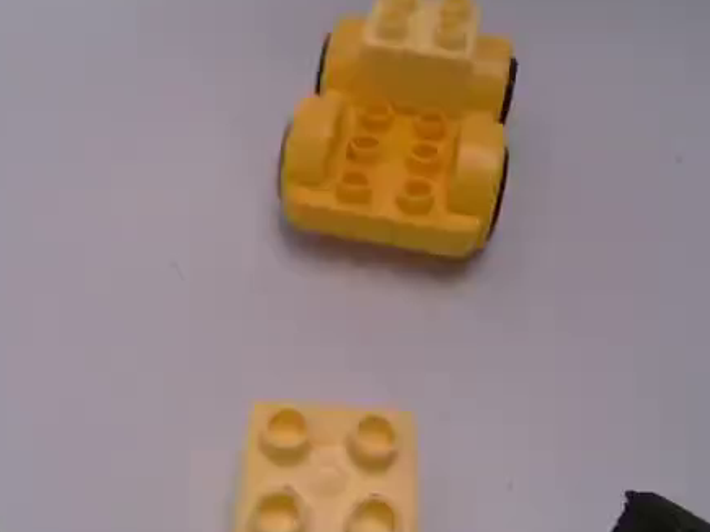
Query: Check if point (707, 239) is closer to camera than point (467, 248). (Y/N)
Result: N
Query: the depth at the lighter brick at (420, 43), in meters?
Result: 0.183
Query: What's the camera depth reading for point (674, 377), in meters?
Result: 0.158
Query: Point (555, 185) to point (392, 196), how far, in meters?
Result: 0.067
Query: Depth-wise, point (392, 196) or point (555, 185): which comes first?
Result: point (392, 196)
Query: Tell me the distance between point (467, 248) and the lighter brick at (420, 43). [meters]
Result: 0.062
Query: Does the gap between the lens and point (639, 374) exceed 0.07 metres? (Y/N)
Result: Y
